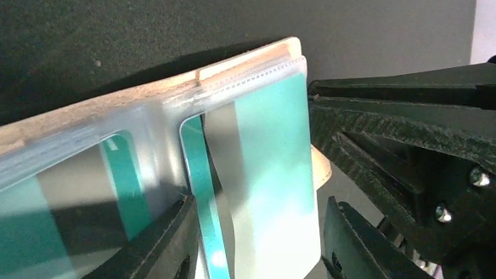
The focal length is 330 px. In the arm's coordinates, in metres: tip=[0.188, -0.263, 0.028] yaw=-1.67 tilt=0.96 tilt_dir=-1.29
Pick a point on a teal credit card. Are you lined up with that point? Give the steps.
Teal credit card: at (246, 147)
Where the gripper would land if it went straight down: (218, 202)
Error right in the image ≈ 0.011 m
Error up in the image ≈ 0.016 m
Image right, in the arm's axes = (cos(yaw), sin(yaw)) = (cos(-1.67), sin(-1.67)) = (-0.099, -0.995)
Image up, in the arm's axes = (-sin(yaw), cos(yaw)) = (0.995, -0.099)
Move = error right × image right + error up × image up = 0.011 × (-0.099, -0.995) + 0.016 × (0.995, -0.099) = (0.015, -0.013) m
Goal = tip + move = (0.188, -0.263) + (0.015, -0.013) = (0.203, -0.276) m
Distance to move = √(0.015² + (-0.013)²) = 0.01985 m
Lined up (within 0.02 m)? 0.01985 < 0.02, so yes
